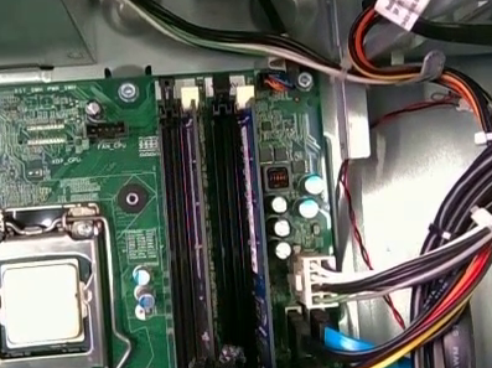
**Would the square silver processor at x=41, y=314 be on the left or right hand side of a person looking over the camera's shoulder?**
Left

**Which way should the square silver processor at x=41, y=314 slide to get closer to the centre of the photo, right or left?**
Right

